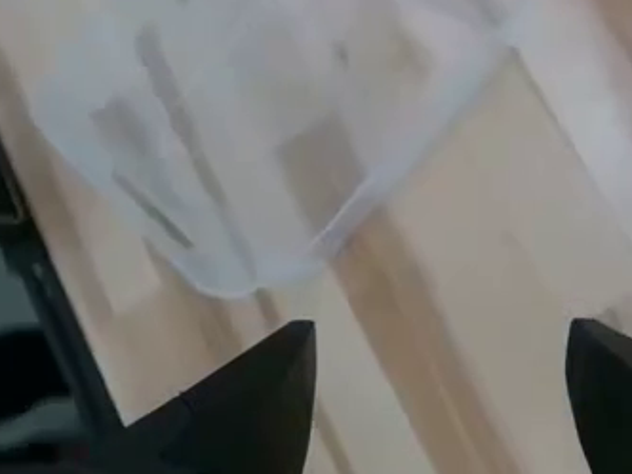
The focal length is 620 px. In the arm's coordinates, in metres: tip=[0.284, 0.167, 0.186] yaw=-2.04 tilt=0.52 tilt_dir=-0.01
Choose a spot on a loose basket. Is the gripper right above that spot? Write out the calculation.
Loose basket: pixel (267, 107)
Spot straight below the gripper: (506, 321)
Error right in the image ≈ -0.122 m
Error up in the image ≈ 0.113 m
Image right, in the arm's axes = (cos(yaw), sin(yaw)) = (cos(-2.04), sin(-2.04)) = (-0.452, -0.892)
Image up, in the arm's axes = (-sin(yaw), cos(yaw)) = (0.892, -0.452)
Move = error right × image right + error up × image up = -0.122 × (-0.452, -0.892) + 0.113 × (0.892, -0.452) = (0.156, 0.058) m
Target = tip + move = (0.284, 0.167) + (0.156, 0.058) = (0.440, 0.225) m
Distance to move = √(0.156² + 0.058²) = 0.166 m
Lined up (within 0.02 m)? 0.166 ≥ 0.02, so no
